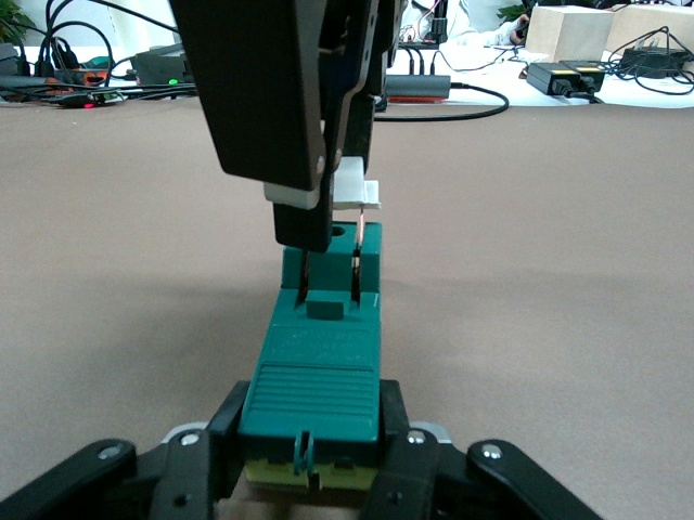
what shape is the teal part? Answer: it's a long, blocky shape with a ridged section on its face.
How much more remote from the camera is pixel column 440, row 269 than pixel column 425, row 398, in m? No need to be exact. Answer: Along the optical axis, pixel column 440, row 269 is offset behind pixel column 425, row 398 by 0.08 m.
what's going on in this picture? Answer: black robot grippers are holding a teal plastic part above a brownish-grey table, with cables and electronics in the background.
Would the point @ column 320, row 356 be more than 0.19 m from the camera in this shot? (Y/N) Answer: N.
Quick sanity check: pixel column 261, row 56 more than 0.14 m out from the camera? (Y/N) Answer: N.
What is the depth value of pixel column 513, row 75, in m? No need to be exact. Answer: Measured from the camera, pixel column 513, row 75 is 0.75 m away.
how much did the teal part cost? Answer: can't tell from the photo.
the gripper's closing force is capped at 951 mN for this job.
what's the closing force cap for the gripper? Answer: 951 mN
